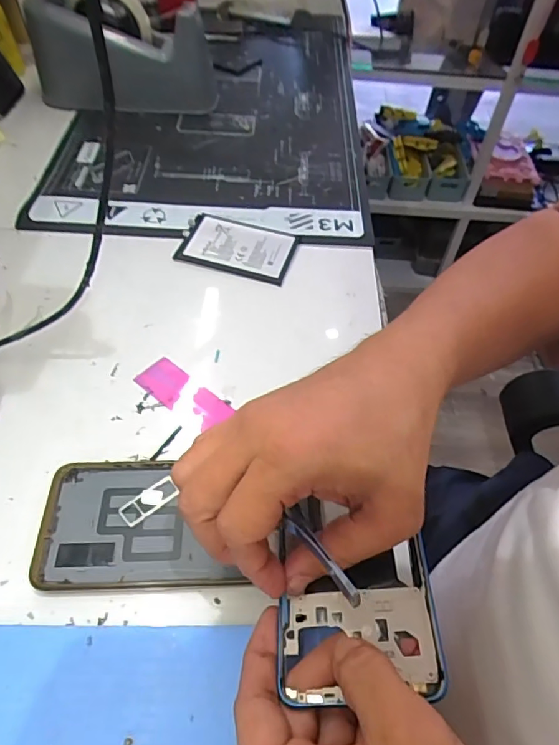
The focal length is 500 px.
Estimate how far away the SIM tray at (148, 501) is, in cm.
31.4
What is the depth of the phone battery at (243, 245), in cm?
47.2
